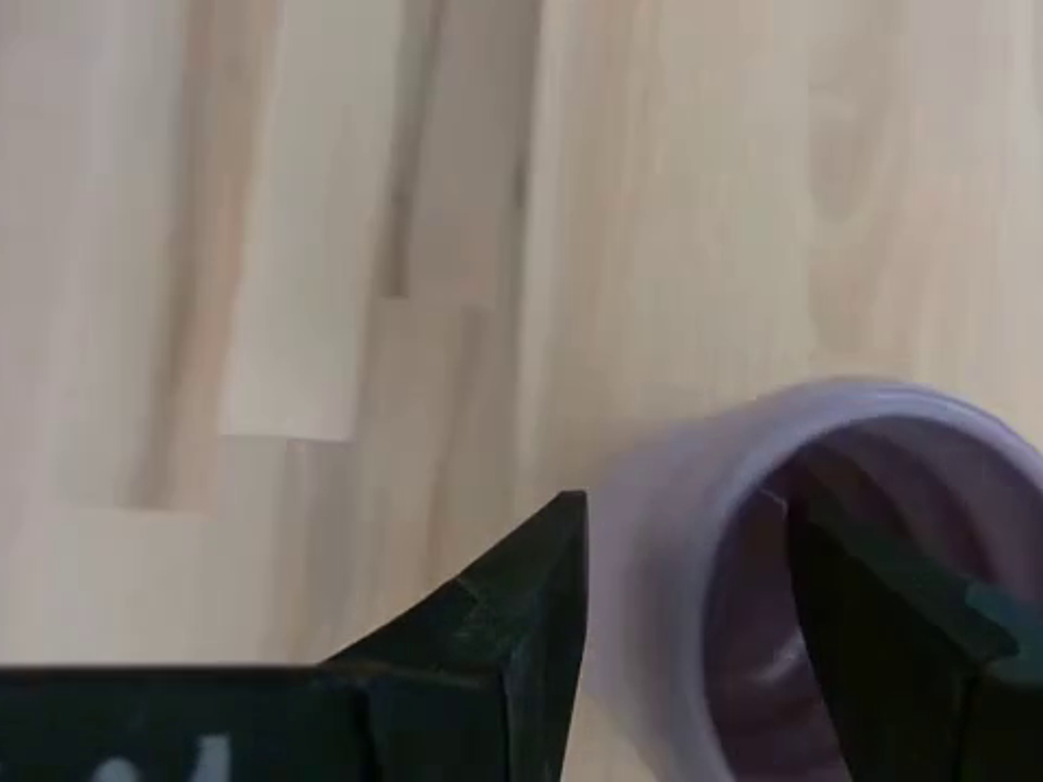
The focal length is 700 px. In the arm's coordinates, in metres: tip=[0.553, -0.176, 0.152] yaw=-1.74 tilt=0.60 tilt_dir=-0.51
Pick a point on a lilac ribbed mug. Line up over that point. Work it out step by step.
Lilac ribbed mug: at (989, 498)
Going straight down, the gripper lands at: (698, 513)
Offset right in the image ~ 0.055 m
Offset up in the image ~ 0.003 m
Image right, in the arm's axes = (cos(yaw), sin(yaw)) = (cos(-1.74), sin(-1.74)) = (-0.168, -0.986)
Image up, in the arm's axes = (-sin(yaw), cos(yaw)) = (0.986, -0.168)
Move = offset right * image right + offset up * image up = 0.055 * (-0.168, -0.986) + 0.003 * (0.986, -0.168) = (-0.006, -0.055) m
Goal = tip + move = (0.553, -0.176) + (-0.006, -0.055) = (0.547, -0.231) m
Length of the move = sqrt((-0.006)**2 + (-0.055)**2) = 0.055 m
Lined up before moving (within 0.02 m)? 0.055 >= 0.02, so no
